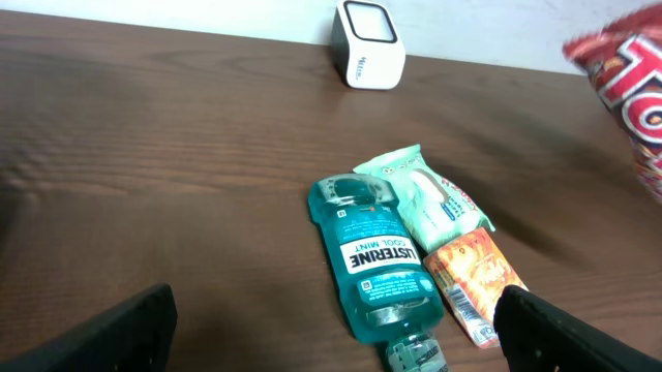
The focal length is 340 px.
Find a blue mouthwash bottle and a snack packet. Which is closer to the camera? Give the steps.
Blue mouthwash bottle: at (389, 295), depth ~ 21.2 cm
Snack packet: at (472, 272), depth ~ 23.7 cm
Compare the depths: 21.2 < 23.7
Closer to the camera: blue mouthwash bottle
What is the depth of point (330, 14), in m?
0.555
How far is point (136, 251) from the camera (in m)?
0.237
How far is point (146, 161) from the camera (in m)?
0.301
